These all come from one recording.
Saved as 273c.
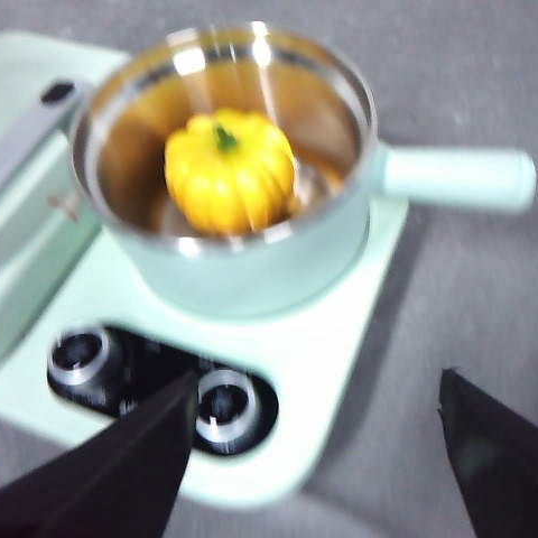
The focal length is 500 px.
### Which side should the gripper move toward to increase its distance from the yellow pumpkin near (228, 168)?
Right.

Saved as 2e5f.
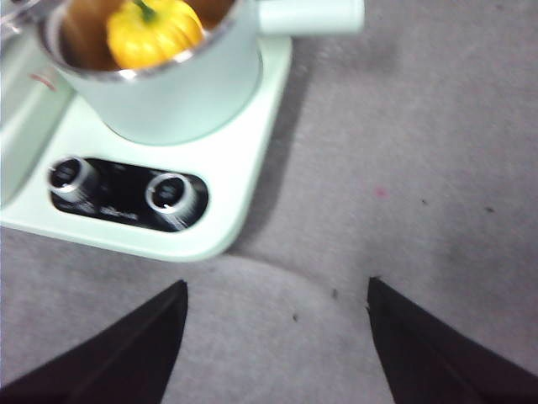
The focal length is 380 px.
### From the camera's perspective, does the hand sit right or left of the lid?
Right.

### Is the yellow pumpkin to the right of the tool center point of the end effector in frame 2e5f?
No.

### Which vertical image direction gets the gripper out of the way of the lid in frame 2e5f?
Down.

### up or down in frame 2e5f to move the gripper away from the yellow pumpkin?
Down.

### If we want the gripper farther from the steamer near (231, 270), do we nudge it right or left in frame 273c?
Right.

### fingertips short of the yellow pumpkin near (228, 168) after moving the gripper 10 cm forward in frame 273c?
Yes.

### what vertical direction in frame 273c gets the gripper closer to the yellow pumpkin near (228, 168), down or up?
Up.

